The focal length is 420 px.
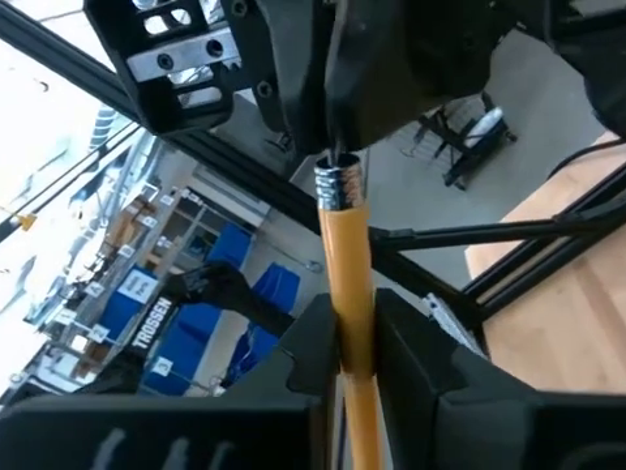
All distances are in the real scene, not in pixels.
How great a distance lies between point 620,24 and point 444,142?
2.79 m

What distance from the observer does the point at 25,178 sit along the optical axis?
4.33 meters

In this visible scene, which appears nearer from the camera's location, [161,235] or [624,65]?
[624,65]

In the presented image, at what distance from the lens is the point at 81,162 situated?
15.319ft

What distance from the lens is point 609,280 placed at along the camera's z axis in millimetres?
531

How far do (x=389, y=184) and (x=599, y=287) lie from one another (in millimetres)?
3608

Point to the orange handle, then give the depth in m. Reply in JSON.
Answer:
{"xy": [346, 280], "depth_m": 0.089}

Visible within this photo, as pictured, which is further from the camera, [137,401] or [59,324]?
[59,324]

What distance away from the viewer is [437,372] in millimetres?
65

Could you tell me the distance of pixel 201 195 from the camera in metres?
5.10

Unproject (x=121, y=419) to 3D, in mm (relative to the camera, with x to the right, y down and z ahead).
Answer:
(-16, 16, 35)

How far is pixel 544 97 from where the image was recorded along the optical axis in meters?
2.49

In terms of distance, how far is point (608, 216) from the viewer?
1.824 feet

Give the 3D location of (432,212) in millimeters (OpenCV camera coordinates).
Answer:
(845, -161, 3014)

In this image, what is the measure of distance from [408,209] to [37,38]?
10.094 ft

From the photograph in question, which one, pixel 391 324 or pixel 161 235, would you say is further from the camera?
pixel 161 235

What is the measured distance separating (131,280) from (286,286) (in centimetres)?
154.1

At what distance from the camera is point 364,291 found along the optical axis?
0.296 ft
